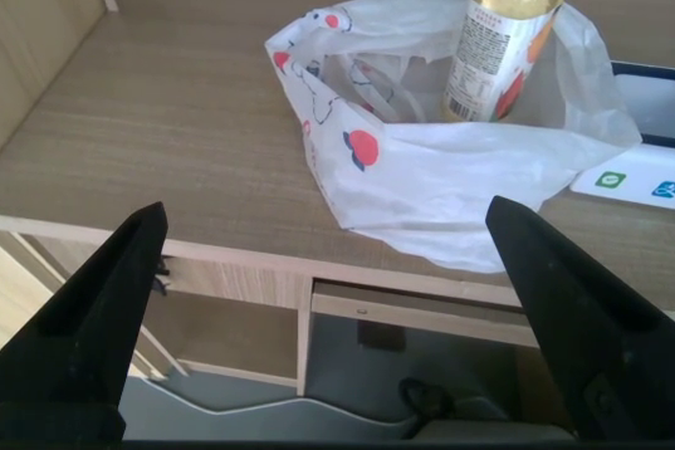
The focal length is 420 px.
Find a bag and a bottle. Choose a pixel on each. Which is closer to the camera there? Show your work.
Bag: pixel (410, 172), depth: about 28.3 cm
Bottle: pixel (508, 23), depth: about 32.6 cm
Depths: 28.3 < 32.6
Closer to the camera: bag
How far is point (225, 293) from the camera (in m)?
0.474
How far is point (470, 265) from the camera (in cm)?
32.1
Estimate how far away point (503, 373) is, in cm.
98.7
